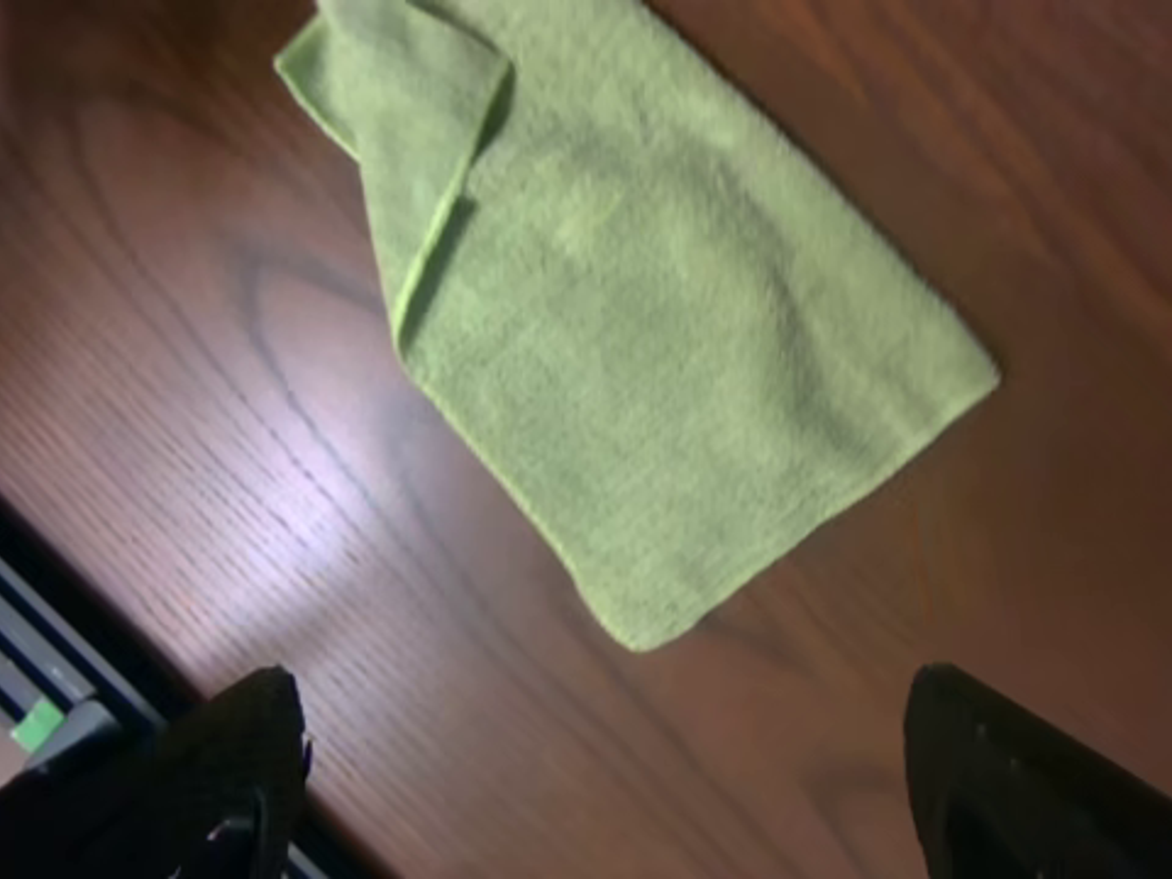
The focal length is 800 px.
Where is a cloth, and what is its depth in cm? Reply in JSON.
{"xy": [689, 357], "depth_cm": 32.6}
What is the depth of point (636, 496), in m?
0.33
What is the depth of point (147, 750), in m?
0.07
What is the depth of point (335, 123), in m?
0.34
